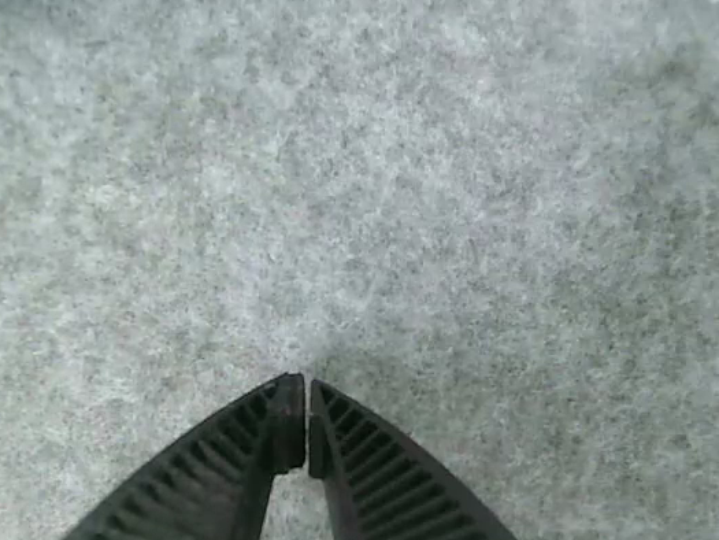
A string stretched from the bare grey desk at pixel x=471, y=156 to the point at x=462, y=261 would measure 2.4 centimeters.
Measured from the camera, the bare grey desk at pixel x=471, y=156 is 14.1 centimeters away.
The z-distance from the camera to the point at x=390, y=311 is 13.7 centimeters.
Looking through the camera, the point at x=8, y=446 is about 13.3 centimeters away.
